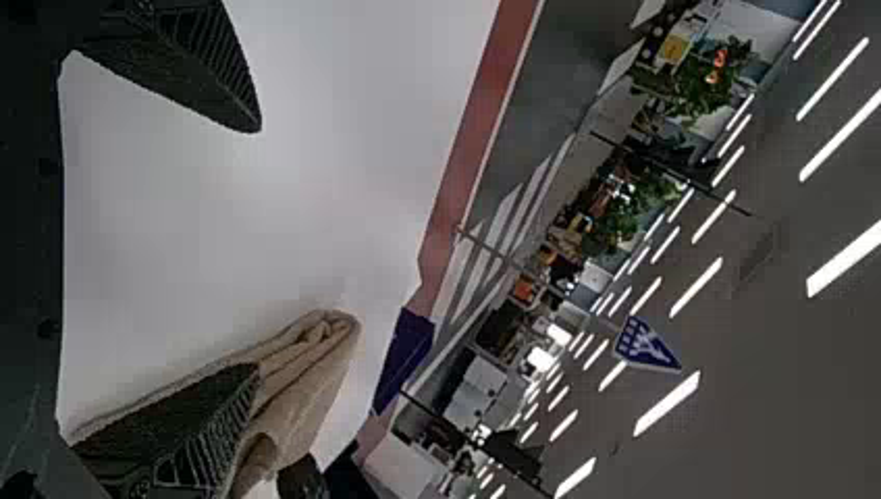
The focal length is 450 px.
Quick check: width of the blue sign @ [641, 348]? about 48.0 cm
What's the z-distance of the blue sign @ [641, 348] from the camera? about 327.9 cm
